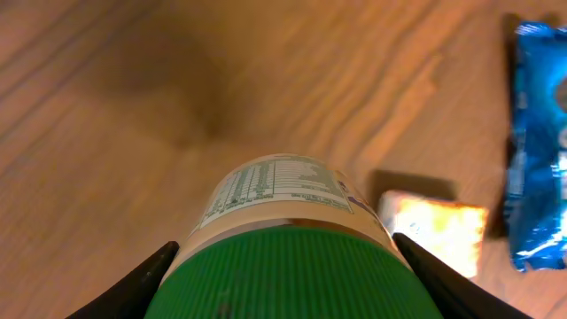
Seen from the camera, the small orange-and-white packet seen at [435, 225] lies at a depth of 19.8 cm.
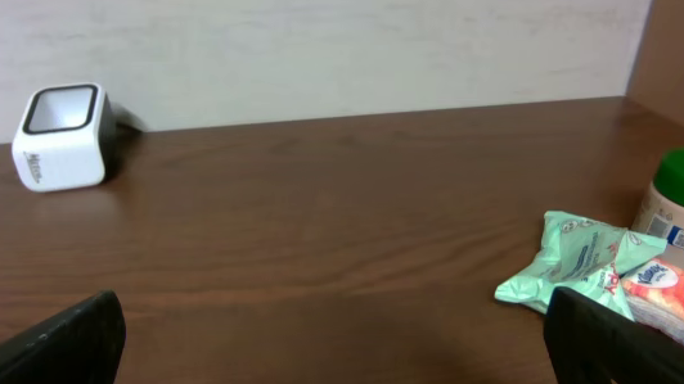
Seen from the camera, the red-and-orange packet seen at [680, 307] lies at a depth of 28.4 cm.
